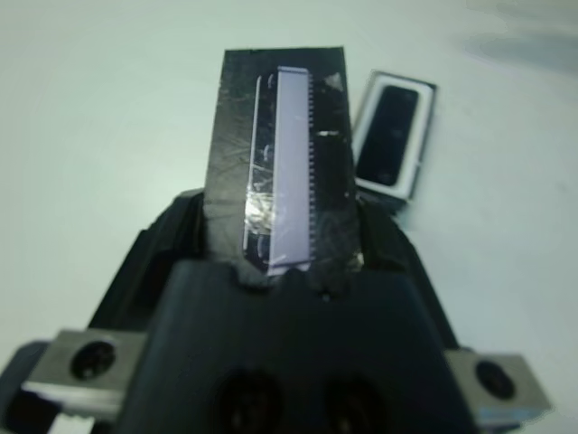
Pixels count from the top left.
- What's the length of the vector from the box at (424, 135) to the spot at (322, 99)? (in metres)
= 0.134
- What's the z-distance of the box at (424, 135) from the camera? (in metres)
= 0.200
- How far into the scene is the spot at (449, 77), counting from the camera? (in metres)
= 0.242
